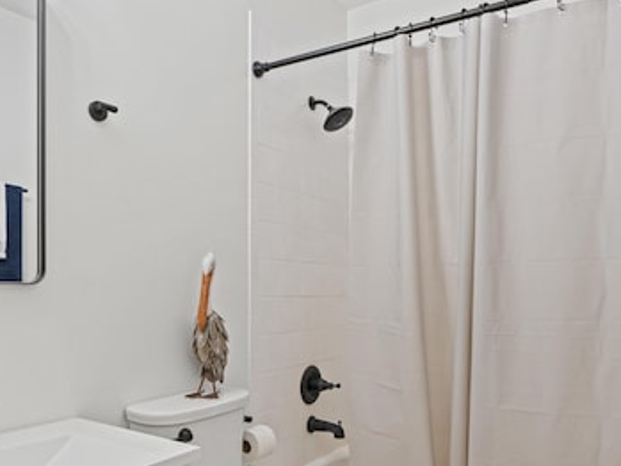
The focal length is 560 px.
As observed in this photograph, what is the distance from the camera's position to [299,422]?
216cm

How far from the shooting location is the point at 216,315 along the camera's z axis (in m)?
1.71

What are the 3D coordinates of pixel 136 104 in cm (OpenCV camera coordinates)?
(-50, -36, 161)

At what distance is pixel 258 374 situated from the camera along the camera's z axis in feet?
6.46

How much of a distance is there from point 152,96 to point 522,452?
151cm

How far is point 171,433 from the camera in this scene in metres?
1.41

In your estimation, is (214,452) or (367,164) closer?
(214,452)

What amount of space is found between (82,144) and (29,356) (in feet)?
1.80

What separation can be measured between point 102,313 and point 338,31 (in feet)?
6.00

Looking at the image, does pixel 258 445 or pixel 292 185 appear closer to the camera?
pixel 258 445

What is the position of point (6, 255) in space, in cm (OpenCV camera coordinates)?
(-69, 5, 125)

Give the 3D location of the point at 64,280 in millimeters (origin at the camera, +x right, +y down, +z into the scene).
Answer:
(-610, 119, 1360)

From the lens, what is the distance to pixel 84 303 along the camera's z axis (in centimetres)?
140

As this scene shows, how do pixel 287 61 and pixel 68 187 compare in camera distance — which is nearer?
pixel 68 187

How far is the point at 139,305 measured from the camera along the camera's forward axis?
1547 mm

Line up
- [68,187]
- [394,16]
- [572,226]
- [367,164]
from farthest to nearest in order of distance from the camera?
[394,16] > [367,164] > [572,226] > [68,187]

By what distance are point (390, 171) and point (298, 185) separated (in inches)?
16.9

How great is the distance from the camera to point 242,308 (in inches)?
75.7

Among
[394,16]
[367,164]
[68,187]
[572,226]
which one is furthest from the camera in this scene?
[394,16]

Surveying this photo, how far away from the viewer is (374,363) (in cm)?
191

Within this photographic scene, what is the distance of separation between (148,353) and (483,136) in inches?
46.6

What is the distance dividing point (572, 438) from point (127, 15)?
68.3 inches

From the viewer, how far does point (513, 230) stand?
5.65 feet
